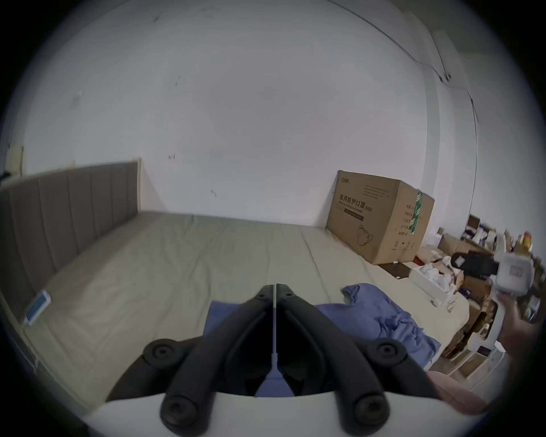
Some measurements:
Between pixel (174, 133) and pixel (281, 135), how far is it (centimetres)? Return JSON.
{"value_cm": 75.6}
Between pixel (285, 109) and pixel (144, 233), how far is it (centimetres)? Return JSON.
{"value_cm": 117.8}
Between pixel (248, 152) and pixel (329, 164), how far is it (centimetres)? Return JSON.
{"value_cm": 62.7}
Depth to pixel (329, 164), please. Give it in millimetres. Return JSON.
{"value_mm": 1180}
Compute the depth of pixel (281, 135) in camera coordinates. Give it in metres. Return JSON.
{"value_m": 1.040}
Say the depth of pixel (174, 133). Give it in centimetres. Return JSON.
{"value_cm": 87.1}
